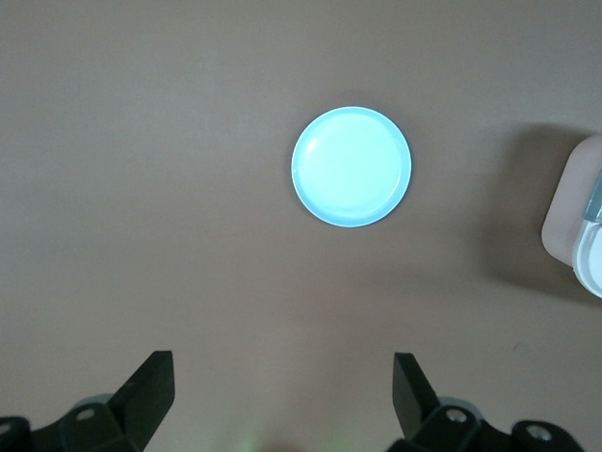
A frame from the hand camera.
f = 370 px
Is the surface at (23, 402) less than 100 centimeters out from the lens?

Yes.

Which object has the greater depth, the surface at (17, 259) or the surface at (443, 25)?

The surface at (17, 259).

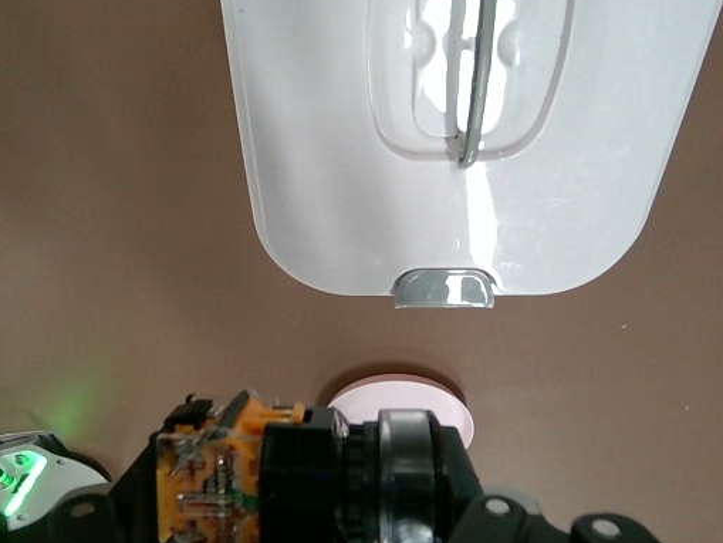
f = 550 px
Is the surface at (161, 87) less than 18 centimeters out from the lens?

No.

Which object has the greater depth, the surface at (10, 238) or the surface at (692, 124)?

The surface at (10, 238).

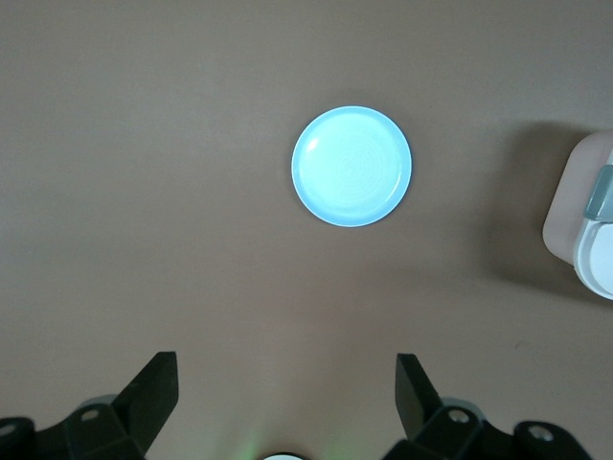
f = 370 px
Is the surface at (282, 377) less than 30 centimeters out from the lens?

No.

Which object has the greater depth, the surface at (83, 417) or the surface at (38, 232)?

The surface at (38, 232).

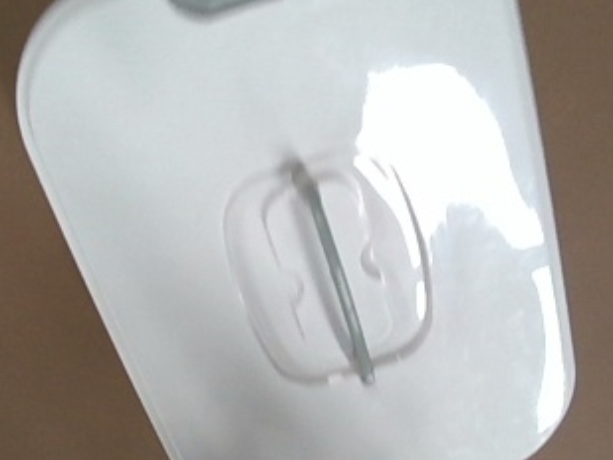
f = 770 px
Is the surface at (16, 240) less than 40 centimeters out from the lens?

No.

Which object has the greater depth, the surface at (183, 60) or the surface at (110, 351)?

The surface at (110, 351).

